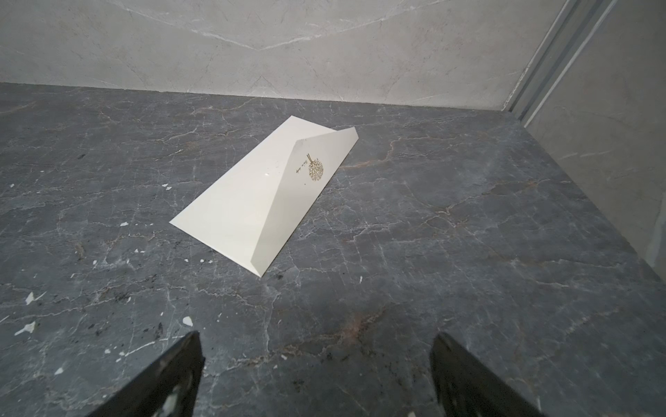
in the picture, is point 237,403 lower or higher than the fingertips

lower

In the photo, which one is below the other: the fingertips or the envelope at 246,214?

the fingertips

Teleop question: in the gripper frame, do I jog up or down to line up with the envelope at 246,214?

down

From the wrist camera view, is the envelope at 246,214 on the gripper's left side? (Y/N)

Y

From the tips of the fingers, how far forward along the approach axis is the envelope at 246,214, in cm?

15 centimetres

